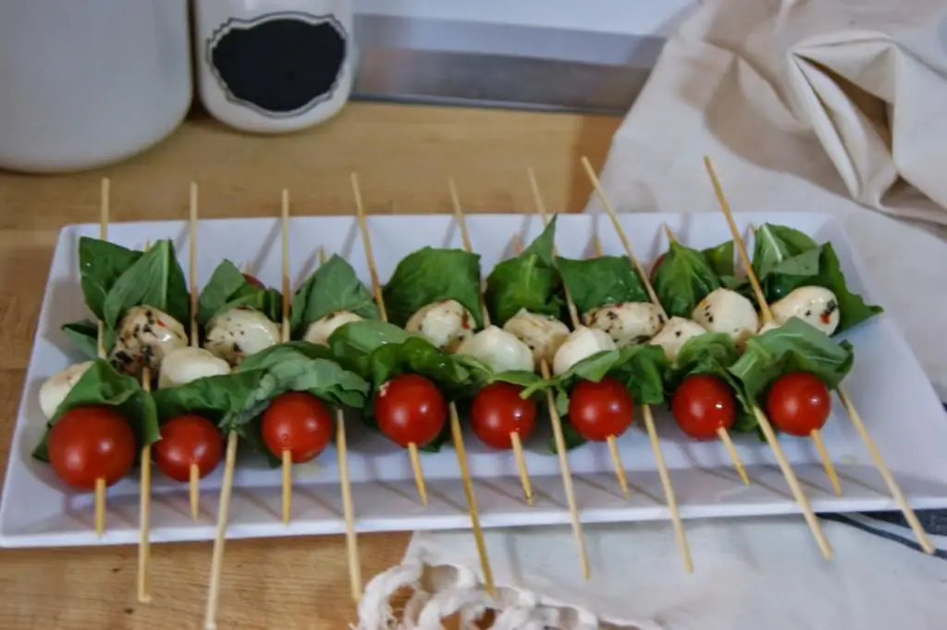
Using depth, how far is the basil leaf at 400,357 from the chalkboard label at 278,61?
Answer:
The straight-line distance between the basil leaf at 400,357 and the chalkboard label at 278,61 is 18.8 cm.
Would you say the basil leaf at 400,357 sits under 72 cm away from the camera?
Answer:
yes
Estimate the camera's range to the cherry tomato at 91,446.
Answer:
From the viewpoint of this photo, the cherry tomato at 91,446 is 49.2 cm away.
